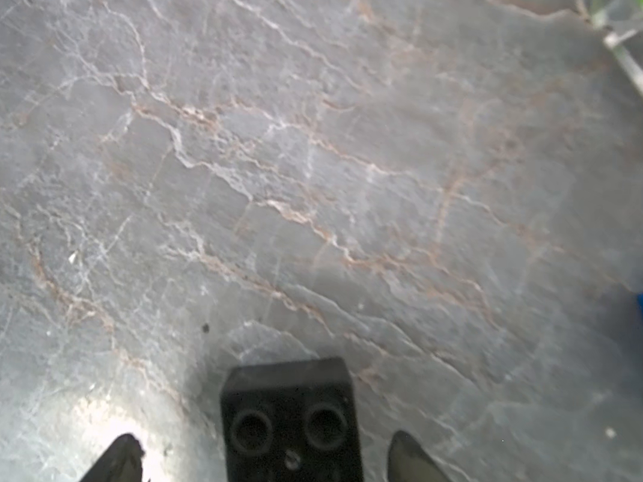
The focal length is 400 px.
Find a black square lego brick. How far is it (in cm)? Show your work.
Location: (285, 405)
Opposite edges: (226, 454), (359, 441)
Span in the image = sqrt((359 - 226)^2 + (454 - 441)^2) = 134 px
Real span: about 3.1 cm
Distance from the camera = focal length * real span / span in the image = 400 * 3.1 / 134 = 9.3 cm
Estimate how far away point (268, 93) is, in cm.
11.8
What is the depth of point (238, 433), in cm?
9.1
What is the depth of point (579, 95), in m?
0.110
